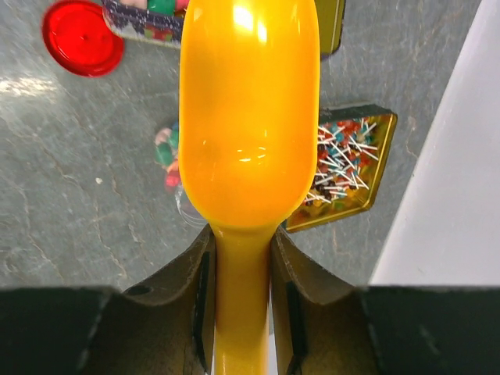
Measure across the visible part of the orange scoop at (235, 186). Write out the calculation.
Actual span ~ 5.3 cm
Edges: (183, 186), (309, 187)
Apparent span = sqrt((309 - 183)**2 + (187 - 186)**2) = 126 px
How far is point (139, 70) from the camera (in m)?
0.31
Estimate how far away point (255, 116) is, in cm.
11.6
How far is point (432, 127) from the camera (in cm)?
55.3
